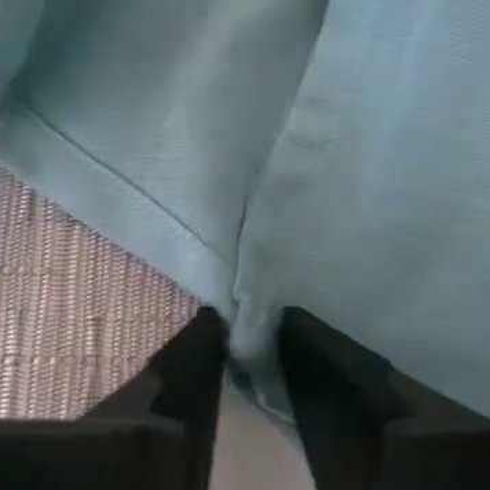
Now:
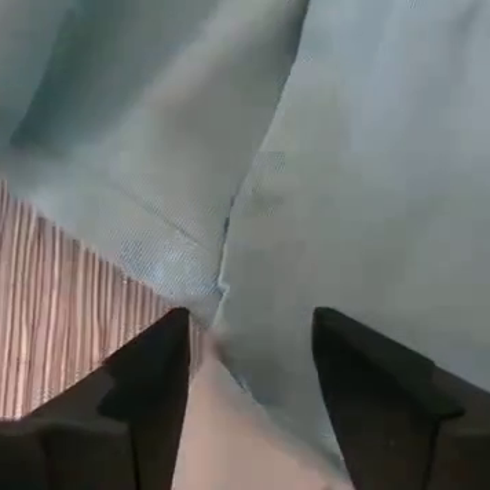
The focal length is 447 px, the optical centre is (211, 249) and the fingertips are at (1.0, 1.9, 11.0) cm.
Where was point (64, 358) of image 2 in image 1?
[53, 352]
